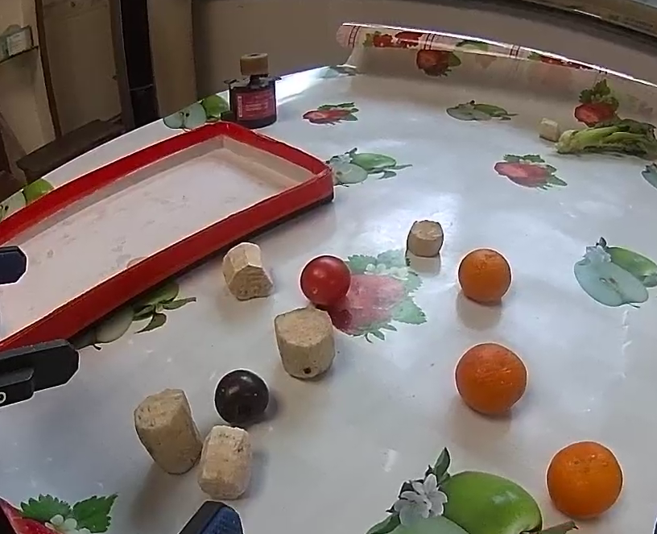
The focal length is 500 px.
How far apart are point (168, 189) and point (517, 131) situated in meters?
0.410

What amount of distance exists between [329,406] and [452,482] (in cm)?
7.6

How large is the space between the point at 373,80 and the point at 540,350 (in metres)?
0.600

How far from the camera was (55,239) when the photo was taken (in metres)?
0.422

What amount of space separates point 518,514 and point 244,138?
0.443 meters

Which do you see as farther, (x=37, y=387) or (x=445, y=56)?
(x=445, y=56)

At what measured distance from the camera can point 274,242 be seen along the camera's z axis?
383mm

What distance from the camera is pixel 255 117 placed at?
23.38 inches

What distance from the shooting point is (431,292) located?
32.2 centimetres

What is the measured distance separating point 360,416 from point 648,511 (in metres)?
0.155

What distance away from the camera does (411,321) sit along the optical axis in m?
0.300

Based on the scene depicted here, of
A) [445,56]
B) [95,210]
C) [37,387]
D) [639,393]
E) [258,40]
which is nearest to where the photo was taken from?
[37,387]

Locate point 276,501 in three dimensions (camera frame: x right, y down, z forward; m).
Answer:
(-0.028, 0.105, 0.209)

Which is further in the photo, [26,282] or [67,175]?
[67,175]

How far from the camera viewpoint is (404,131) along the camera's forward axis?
22.16 inches

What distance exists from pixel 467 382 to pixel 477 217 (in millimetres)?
199

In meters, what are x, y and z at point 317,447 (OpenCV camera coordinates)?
(-0.007, 0.087, 0.231)

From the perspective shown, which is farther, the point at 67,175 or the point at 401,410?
the point at 67,175

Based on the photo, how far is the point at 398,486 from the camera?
21.0 centimetres

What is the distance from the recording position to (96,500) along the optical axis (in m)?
0.212

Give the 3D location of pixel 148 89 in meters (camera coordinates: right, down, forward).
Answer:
(-0.805, -0.782, 1.968)

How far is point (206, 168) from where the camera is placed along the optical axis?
502 mm

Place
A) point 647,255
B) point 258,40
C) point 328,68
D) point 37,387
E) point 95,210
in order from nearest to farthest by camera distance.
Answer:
1. point 37,387
2. point 647,255
3. point 95,210
4. point 328,68
5. point 258,40
